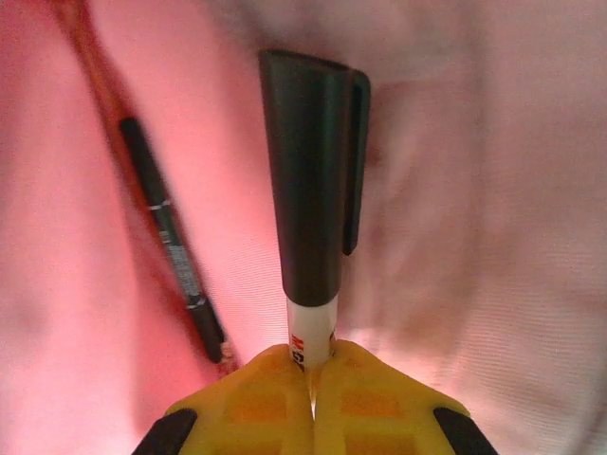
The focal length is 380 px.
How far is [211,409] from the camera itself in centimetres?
6.4

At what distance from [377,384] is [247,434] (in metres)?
0.027

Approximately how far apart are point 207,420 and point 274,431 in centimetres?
1.2

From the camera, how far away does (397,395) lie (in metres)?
0.068

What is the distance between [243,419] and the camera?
0.209 ft

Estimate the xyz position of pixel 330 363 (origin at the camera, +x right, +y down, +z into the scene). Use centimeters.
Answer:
(0.6, 2.8, 8.0)

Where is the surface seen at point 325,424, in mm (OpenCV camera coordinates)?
(4, 30, 59)

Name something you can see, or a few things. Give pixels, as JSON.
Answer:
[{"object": "slim black pen", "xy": [175, 242]}, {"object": "marker", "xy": [313, 191]}]

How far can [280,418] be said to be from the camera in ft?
0.206

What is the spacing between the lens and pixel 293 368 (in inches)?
3.11

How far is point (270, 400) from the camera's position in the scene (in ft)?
0.226

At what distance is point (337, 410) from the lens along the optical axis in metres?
0.063

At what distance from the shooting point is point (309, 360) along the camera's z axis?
7.9cm
